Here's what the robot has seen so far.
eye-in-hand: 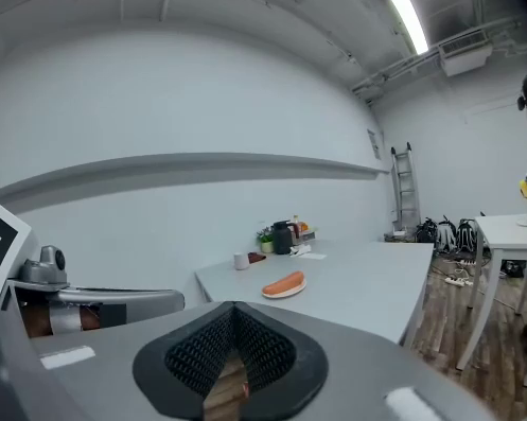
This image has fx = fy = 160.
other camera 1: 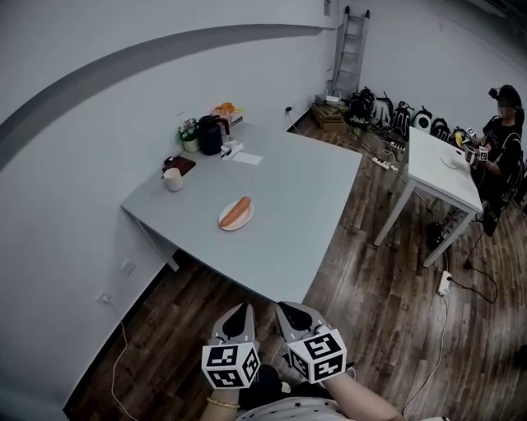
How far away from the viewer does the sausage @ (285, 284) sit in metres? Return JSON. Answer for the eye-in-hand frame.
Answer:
{"answer_m": 0.543}
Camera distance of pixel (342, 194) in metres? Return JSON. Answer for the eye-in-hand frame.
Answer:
{"answer_m": 1.871}
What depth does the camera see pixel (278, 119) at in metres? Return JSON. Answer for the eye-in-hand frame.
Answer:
{"answer_m": 1.290}
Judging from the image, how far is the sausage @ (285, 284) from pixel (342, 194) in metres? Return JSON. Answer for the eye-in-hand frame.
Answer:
{"answer_m": 1.644}
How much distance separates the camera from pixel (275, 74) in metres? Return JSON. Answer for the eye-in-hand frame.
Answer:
{"answer_m": 1.390}
